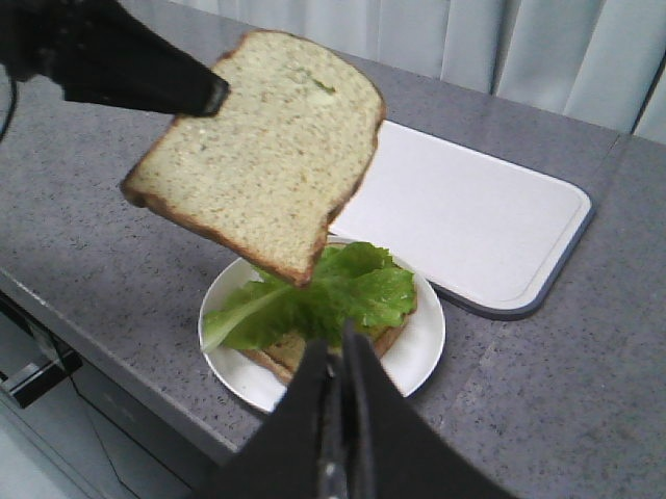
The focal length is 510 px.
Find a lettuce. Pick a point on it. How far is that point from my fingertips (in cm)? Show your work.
Where the fingertips would meet: at (343, 377), depth ≈ 11.7 cm
Lettuce: at (357, 285), depth ≈ 38.1 cm
Forward = object depth − fingertip depth = 38.1 − 11.7 = 26.4 cm
Right of the fingertips ≈ 1.8 cm
Down from the fingertips ≈ 0.4 cm
Total distance = √(forward² + right² + down²) = √(26.4² + 1.8² + 0.4²) = 26.5 cm
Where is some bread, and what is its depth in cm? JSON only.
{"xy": [257, 177], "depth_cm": 28.2}
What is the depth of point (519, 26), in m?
0.695
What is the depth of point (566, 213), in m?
0.524
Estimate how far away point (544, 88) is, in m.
0.730
